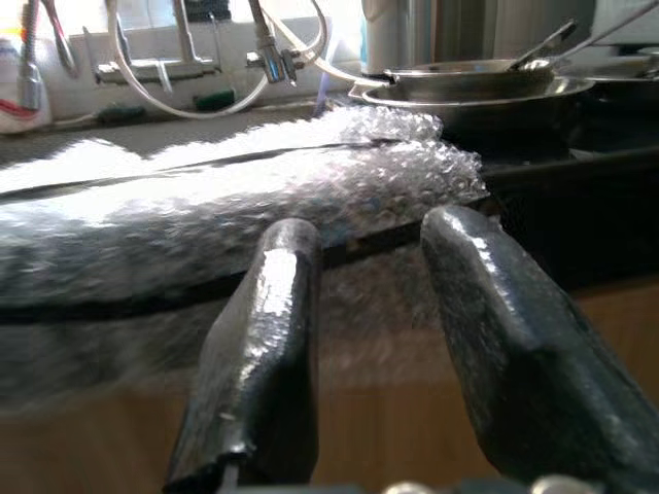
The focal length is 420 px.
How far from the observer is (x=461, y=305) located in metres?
0.074

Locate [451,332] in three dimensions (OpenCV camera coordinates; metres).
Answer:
(0.024, 0.018, 0.081)

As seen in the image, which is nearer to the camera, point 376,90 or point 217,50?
point 376,90

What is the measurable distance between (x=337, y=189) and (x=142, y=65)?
1.850 ft

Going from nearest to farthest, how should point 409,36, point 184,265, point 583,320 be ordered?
point 583,320
point 184,265
point 409,36

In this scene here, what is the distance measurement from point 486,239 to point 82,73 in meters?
0.755

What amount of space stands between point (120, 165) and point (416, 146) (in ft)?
0.577

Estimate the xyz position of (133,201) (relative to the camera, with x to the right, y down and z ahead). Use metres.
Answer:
(-0.099, -0.020, 0.212)

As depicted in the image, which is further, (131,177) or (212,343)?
(131,177)

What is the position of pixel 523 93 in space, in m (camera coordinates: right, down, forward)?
(0.176, -0.133, 0.375)

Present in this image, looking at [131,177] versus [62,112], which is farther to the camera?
[62,112]

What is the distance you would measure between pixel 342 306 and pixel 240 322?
17.0cm

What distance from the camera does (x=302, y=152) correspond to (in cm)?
23.8

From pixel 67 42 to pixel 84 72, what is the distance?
44mm

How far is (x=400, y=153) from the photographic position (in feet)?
0.781

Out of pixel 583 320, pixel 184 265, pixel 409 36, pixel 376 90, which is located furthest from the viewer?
pixel 409 36

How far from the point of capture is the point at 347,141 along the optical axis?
251 millimetres

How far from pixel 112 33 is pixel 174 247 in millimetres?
494

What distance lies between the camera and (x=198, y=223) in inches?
8.14

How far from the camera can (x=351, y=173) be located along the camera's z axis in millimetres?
225

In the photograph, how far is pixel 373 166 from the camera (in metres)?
0.230

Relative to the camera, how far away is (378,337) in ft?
0.789

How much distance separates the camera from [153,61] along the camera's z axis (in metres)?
0.654
